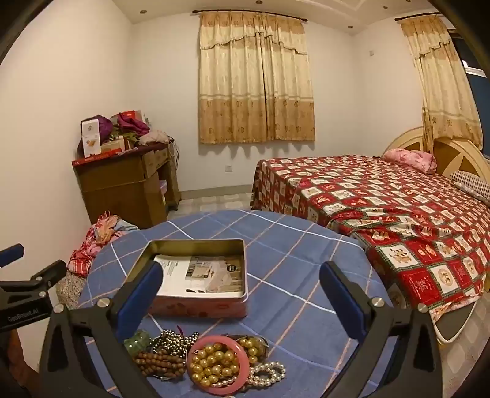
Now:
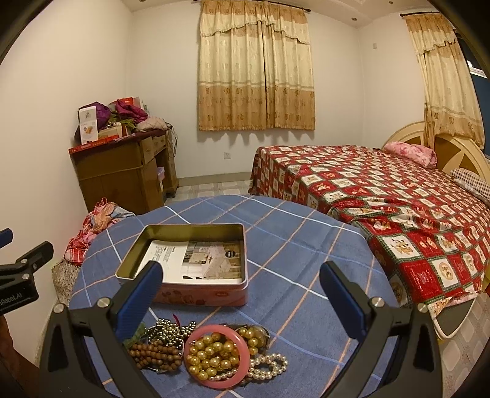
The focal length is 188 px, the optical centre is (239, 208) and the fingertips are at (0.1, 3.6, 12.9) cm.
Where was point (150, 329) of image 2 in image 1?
[155, 339]
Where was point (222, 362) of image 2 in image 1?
[223, 370]
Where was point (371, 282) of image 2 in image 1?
[369, 292]
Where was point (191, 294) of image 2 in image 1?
[194, 307]
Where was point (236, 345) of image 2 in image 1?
[236, 354]
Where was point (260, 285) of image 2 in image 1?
[260, 298]
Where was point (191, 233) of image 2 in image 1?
[194, 248]
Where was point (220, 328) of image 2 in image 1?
[222, 339]
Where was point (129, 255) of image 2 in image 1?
[134, 269]
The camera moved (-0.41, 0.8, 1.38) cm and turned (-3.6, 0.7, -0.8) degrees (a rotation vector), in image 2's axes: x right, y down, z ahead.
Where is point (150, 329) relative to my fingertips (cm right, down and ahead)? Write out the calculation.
Same point in image 1: (155, 339)
Lens distortion: too large to triangulate
Depth by eye ≈ 18.4 cm
Right of the camera ≈ -11.3 cm
Down from the camera ≈ 15.5 cm
Offset = (right, down, depth) - fingertips = (-11.3, 15.5, 18.4) - (0.1, 3.6, 12.9) = (-11.4, 11.9, 5.5) cm
Is that point where the fingertips would close? no
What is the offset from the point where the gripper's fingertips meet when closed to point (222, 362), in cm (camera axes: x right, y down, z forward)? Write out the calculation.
Same point in image 1: (223, 370)
Lens distortion: too large to triangulate
Depth by eye ≈ 14.4 cm
Right of the camera ≈ -1.7 cm
Down from the camera ≈ 15.9 cm
Offset = (right, down, depth) - fingertips = (-1.7, 15.9, 14.4) - (0.1, 3.6, 12.9) = (-1.8, 12.3, 1.5) cm
Is that point where the fingertips would close? no
